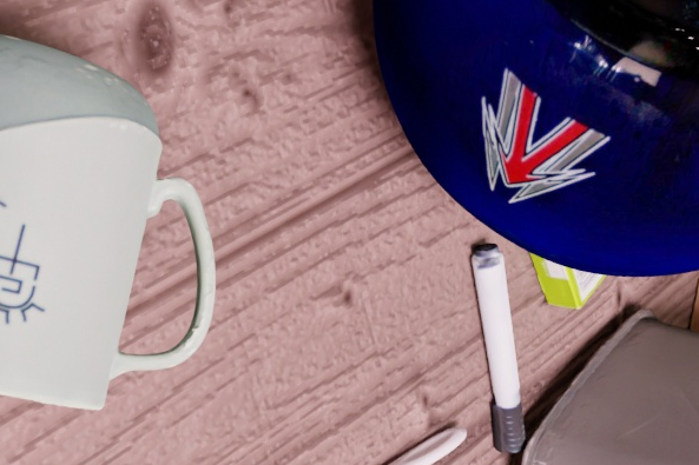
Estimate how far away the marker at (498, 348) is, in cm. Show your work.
Edges: (485, 243), (512, 454)
Actual span across the view ~ 12.3 cm
Span in pixels = sqrt((512 - 485)**2 + (454 - 243)**2) = 213 px
Focal length ~ 1080 px
Depth = focal length * actual span / span in pixels = 1080 * 12.3 / 213 = 62.4 cm
